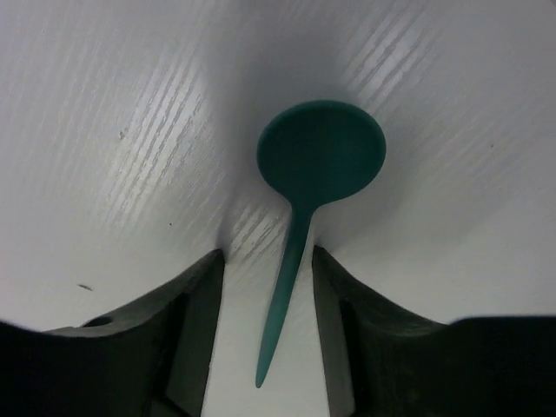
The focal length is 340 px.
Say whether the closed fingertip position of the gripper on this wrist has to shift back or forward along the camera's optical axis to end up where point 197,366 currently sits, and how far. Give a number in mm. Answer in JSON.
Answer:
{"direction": "back", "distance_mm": 45}

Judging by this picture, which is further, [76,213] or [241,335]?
[241,335]

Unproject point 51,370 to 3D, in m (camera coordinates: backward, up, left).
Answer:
(-0.044, -0.021, 0.030)

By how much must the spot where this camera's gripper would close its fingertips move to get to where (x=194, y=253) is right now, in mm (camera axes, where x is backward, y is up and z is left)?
(0, 1, 32)

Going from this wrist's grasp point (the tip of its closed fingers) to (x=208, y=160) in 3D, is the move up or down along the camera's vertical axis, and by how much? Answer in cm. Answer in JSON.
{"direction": "up", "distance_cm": 3.8}

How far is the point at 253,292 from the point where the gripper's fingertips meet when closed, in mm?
24

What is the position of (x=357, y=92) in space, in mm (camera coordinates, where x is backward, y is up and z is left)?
(-111, 38, -25)

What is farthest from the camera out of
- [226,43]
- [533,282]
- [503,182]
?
[533,282]

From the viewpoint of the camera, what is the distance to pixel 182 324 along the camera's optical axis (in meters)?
0.087

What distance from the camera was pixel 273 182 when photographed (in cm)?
12.4

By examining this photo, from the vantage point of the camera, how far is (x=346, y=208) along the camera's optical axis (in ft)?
0.442

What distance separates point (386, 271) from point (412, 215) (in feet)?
0.099

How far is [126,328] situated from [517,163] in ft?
0.441

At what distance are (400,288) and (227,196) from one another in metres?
0.090

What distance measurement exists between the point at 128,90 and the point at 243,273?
0.286 feet

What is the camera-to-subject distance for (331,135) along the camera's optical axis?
0.113 m

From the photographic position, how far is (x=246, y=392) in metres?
0.211

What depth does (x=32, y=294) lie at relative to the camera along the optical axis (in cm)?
16.8

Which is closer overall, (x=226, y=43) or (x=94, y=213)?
(x=226, y=43)

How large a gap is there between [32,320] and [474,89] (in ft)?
0.746

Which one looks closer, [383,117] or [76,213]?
[383,117]

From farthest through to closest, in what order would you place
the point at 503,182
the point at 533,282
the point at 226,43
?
the point at 533,282 > the point at 503,182 > the point at 226,43

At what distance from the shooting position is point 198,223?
0.463ft

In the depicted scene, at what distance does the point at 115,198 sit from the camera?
13.6 cm

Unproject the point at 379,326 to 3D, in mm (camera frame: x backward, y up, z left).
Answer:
(-67, -22, -19)

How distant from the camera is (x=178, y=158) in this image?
0.411 ft

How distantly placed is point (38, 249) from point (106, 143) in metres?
0.068
